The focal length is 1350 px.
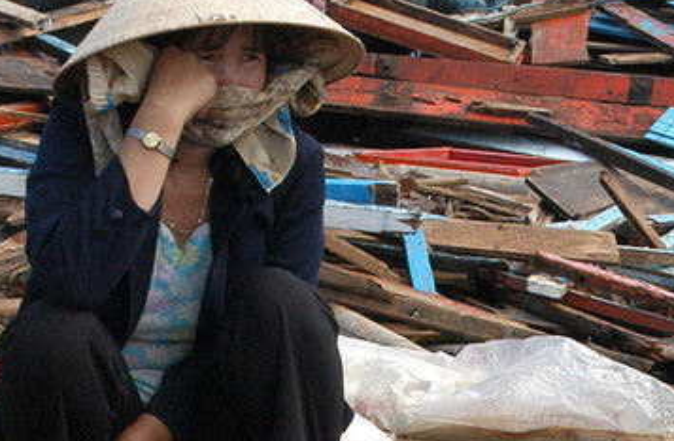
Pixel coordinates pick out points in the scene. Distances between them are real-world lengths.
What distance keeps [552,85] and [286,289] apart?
19.1 ft

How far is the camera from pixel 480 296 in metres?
5.42

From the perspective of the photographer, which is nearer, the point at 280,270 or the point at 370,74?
the point at 280,270

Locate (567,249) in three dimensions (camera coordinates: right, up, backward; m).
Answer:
(0.93, -0.12, -5.36)

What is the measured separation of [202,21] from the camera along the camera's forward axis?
2.60 m

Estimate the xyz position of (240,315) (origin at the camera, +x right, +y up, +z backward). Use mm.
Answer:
(-186, -185, -2640)

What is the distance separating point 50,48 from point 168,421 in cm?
566

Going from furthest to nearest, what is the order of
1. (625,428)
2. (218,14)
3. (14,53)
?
(14,53)
(625,428)
(218,14)

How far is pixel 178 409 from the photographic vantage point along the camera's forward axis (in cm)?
274

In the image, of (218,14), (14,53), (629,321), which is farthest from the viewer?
(14,53)

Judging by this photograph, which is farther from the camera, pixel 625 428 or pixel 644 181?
pixel 644 181

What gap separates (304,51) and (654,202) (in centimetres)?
441

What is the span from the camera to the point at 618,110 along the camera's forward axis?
26.6 ft

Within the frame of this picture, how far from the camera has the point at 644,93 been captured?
8215 mm

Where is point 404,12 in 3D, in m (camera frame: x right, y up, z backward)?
(0.46, 1.40, -9.08)

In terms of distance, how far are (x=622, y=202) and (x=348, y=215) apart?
160 centimetres

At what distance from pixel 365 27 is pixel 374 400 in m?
5.47

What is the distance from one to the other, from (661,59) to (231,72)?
22.9 ft

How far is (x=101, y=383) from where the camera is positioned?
2582 mm

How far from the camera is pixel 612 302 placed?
198 inches

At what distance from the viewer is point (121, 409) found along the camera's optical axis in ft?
8.81

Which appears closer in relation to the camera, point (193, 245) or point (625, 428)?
point (193, 245)

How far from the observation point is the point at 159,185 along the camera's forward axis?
2.63 meters
